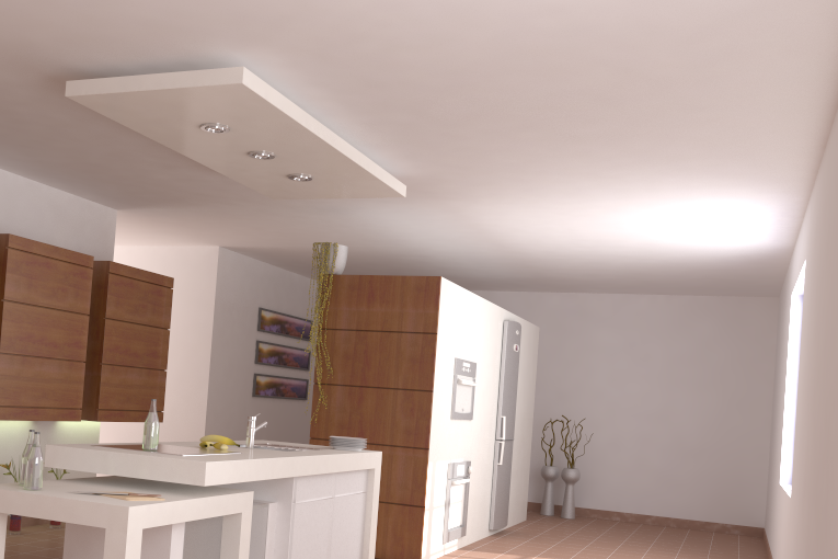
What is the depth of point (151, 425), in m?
4.329
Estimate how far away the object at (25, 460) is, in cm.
399.8
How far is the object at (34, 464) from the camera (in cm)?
386.4
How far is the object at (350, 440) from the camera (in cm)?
583.3
